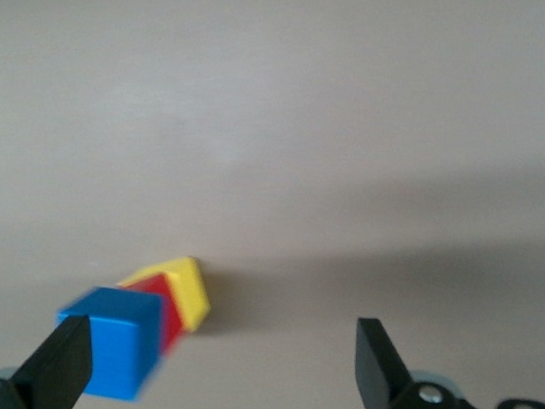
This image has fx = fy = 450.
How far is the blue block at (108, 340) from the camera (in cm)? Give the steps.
Real size ~ 6.4 cm
Endpoints: (106, 396), (111, 289)
Size in pixels = sqrt((111 - 106)**2 + (396 - 289)**2) = 107 px
Depth = focal length * real size / size in pixels = 450 * 6.4 / 107 = 26.9 cm
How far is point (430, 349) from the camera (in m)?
0.374
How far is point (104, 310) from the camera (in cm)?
26.7
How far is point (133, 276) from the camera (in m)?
0.410
